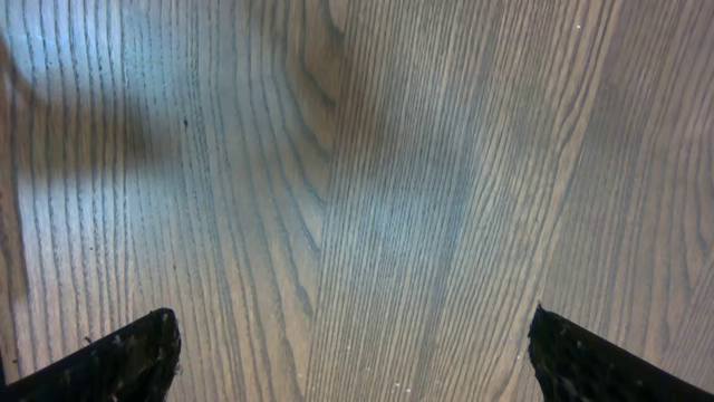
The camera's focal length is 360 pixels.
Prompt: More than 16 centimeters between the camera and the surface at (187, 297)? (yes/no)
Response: yes

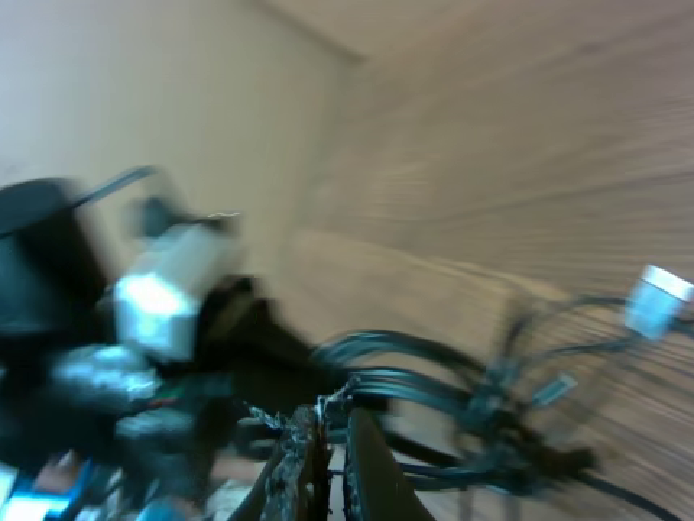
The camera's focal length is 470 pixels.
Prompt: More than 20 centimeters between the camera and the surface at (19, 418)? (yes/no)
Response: yes

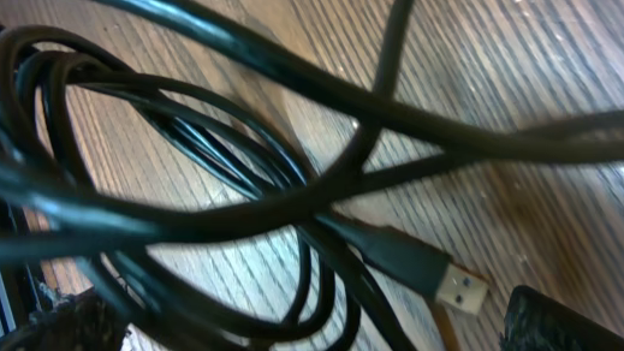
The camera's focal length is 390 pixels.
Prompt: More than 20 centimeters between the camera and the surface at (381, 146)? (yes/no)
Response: no

